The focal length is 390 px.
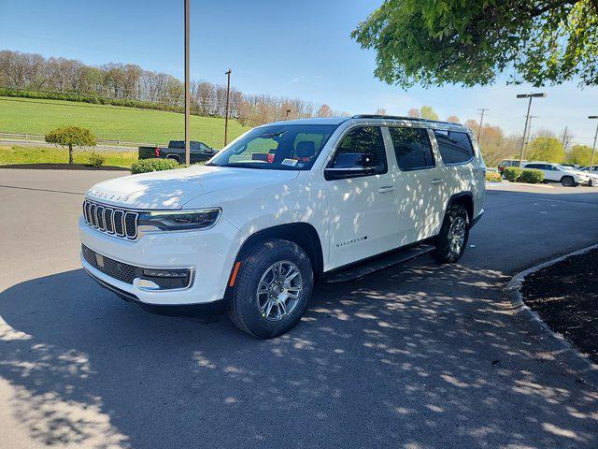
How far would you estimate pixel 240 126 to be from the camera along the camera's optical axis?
77500mm

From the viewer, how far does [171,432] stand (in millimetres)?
2463

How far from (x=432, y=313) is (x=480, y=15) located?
372 cm

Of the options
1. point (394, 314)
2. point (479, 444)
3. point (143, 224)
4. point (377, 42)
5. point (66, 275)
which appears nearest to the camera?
point (479, 444)

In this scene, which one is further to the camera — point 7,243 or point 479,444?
point 7,243

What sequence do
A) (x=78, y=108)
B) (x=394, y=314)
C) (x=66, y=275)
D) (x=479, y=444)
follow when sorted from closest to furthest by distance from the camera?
(x=479, y=444) → (x=394, y=314) → (x=66, y=275) → (x=78, y=108)

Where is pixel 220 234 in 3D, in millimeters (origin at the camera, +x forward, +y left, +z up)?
(3078, 618, -77)

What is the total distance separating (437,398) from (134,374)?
2305 mm

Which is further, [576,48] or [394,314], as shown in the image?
[576,48]

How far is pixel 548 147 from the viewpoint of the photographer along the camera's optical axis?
66.6 meters

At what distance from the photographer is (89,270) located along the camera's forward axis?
12.0ft

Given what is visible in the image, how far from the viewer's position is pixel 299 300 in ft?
12.5

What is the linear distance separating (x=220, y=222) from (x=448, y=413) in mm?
2145

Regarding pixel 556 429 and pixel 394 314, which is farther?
pixel 394 314

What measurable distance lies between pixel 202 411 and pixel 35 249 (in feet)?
17.0

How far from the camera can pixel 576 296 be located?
454 cm

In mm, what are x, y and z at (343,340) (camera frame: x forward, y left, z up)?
(3729, -420, -1093)

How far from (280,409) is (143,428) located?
887 millimetres

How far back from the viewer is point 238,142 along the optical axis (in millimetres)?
4965

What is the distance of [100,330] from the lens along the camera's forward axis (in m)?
3.73

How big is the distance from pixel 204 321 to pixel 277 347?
874 millimetres

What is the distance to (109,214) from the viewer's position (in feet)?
10.8

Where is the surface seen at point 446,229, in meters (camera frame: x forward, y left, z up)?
(5.89, -2.20, -0.08)
